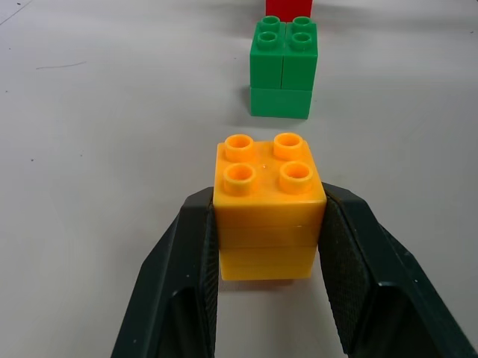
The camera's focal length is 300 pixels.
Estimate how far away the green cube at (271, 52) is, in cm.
14.5
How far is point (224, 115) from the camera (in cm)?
16.8
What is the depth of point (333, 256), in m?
0.076
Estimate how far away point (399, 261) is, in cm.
6.0
